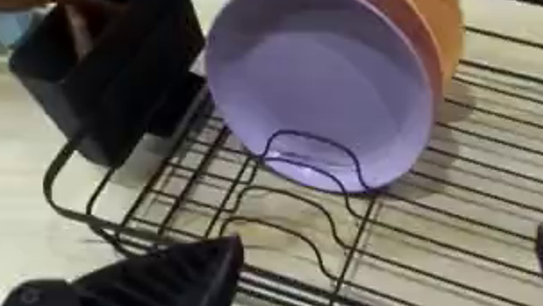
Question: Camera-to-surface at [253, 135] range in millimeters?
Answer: The image puts the surface at [253, 135] at a depth of 538 mm.

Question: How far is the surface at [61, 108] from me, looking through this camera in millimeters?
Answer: The image puts the surface at [61, 108] at a depth of 479 mm.

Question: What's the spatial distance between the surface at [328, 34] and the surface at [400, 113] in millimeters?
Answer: A string stretched from the surface at [328, 34] to the surface at [400, 113] would measure 77 mm.

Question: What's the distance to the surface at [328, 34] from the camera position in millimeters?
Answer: Seen from the camera, the surface at [328, 34] lies at a depth of 468 mm.

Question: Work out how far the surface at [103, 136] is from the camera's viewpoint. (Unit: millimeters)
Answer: Looking through the camera, the surface at [103, 136] is about 508 mm away.

